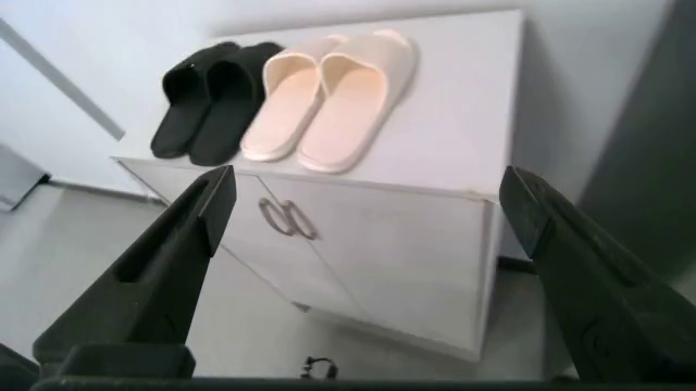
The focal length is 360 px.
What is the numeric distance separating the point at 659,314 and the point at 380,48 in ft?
1.404

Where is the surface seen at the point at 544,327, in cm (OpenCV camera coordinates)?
(50.5, 33.6, 89.8)

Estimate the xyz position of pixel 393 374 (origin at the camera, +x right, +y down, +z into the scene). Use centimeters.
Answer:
(12.0, 45.3, 89.7)

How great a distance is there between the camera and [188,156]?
44.8 cm

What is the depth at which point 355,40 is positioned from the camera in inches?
18.08

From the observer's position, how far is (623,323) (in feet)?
0.233

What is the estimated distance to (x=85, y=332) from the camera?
63mm

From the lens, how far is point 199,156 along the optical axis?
1.422ft

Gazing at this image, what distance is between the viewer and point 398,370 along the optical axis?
0.896 metres

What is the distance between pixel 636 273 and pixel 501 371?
0.962 metres

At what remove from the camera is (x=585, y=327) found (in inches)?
3.28

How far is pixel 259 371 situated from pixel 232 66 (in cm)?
85.8

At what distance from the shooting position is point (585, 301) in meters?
0.083
